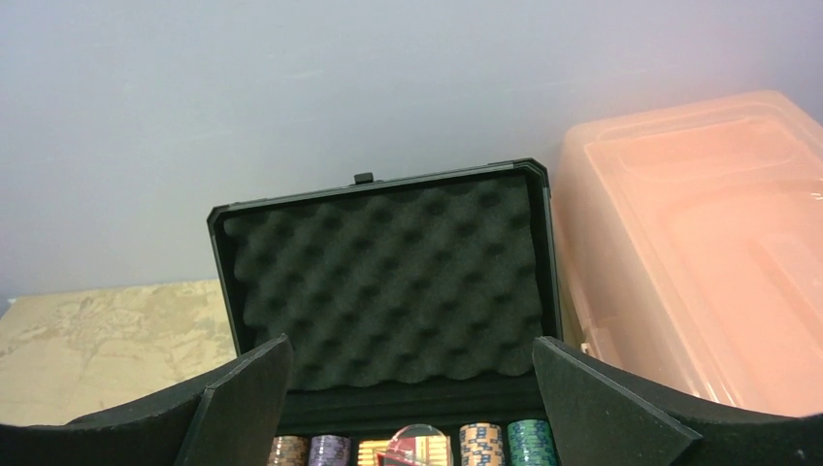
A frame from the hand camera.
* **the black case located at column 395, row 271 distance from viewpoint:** 40.5 cm
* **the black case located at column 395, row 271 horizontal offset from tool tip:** left 1.8 cm
